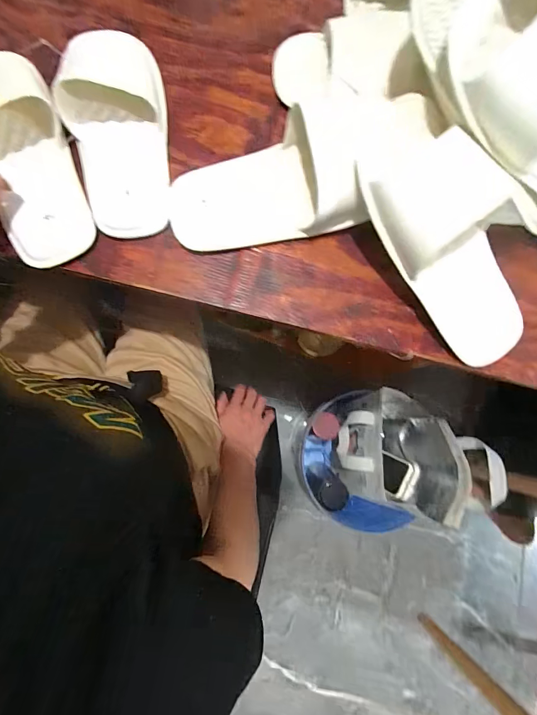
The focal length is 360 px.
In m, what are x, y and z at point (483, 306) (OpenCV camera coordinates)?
(0.211, -0.050, 0.358)

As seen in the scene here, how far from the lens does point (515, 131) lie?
290 mm

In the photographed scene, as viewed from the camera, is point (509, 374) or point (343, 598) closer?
point (509, 374)

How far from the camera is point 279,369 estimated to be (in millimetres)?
1029

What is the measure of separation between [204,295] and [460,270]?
0.25m

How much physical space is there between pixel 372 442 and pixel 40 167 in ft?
2.21

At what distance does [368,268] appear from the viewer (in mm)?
373

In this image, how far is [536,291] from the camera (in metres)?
0.38

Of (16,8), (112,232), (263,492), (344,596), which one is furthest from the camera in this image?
(344,596)

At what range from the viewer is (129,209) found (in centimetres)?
35.6

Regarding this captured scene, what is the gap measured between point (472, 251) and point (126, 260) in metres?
0.34

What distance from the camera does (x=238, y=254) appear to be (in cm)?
36.4

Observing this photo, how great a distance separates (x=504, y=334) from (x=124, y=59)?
0.48 m

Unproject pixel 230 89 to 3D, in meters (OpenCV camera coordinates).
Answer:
(-0.043, -0.300, 0.397)

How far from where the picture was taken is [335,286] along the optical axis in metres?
0.37

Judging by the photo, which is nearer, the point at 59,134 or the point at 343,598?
the point at 59,134

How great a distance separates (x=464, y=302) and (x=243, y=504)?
36.2 cm

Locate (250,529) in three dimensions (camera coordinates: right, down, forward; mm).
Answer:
(-23, 220, 459)

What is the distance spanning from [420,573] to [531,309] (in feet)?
2.87

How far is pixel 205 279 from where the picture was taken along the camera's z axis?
0.36 metres

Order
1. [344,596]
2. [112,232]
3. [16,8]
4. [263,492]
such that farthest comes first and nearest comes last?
[344,596] > [263,492] > [16,8] > [112,232]

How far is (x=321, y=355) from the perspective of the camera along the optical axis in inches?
37.96
